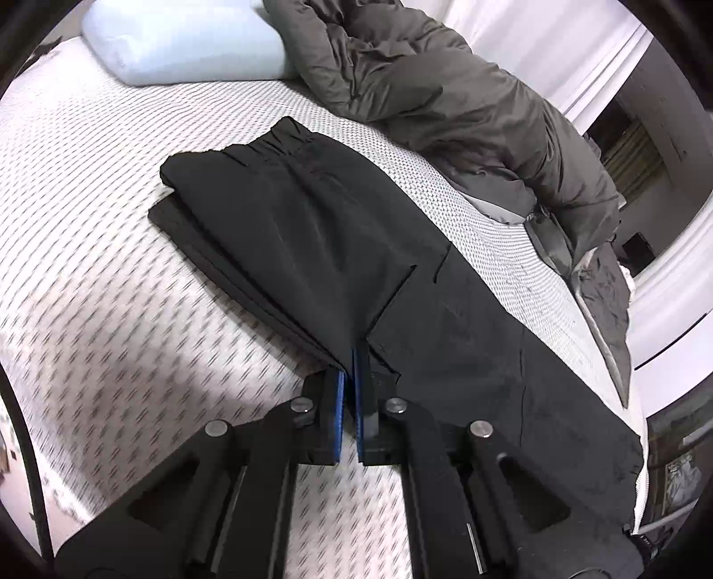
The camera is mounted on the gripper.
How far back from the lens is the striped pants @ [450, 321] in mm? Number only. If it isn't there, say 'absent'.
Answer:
absent
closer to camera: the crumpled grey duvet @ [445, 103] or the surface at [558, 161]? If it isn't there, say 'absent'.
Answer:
crumpled grey duvet @ [445, 103]
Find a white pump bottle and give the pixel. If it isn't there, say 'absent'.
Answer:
absent
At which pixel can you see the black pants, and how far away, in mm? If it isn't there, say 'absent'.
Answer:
[290, 232], 170 mm
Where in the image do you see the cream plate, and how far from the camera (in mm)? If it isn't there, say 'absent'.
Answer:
absent
